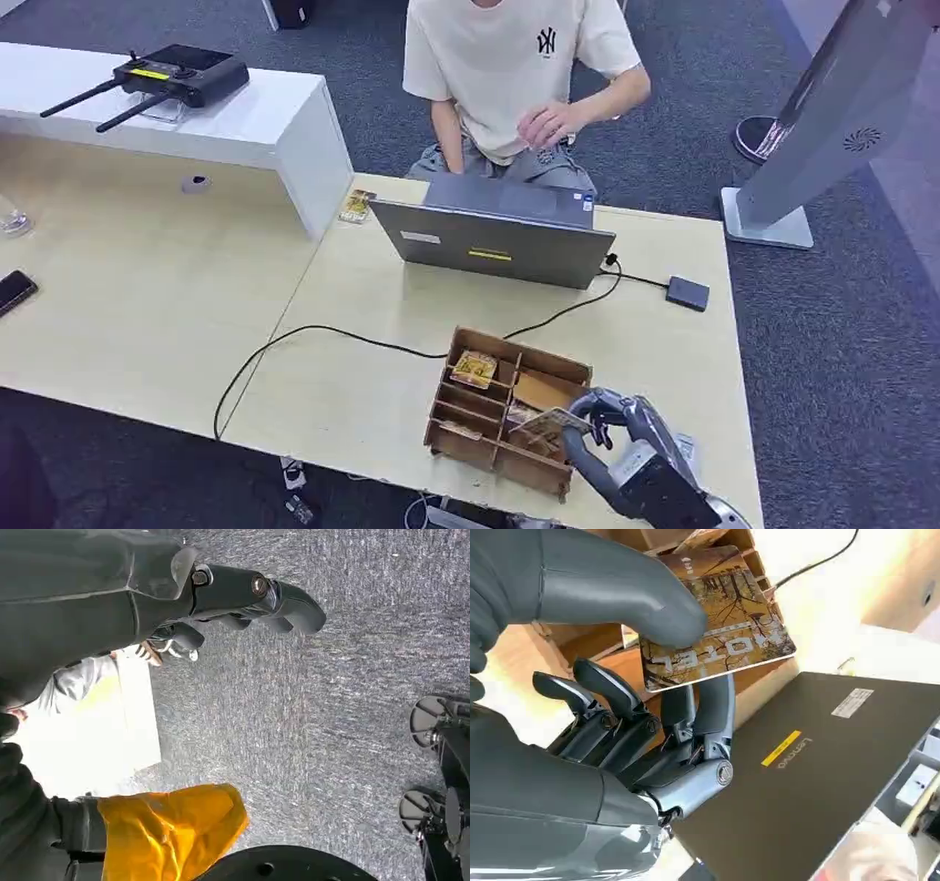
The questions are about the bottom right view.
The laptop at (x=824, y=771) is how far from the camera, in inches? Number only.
14.7

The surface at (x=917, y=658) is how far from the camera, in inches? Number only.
24.0

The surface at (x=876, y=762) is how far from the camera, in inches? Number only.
13.8

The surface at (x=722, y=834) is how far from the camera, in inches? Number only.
14.3

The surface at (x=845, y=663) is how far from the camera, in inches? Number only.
27.4

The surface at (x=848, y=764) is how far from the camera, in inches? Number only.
14.5

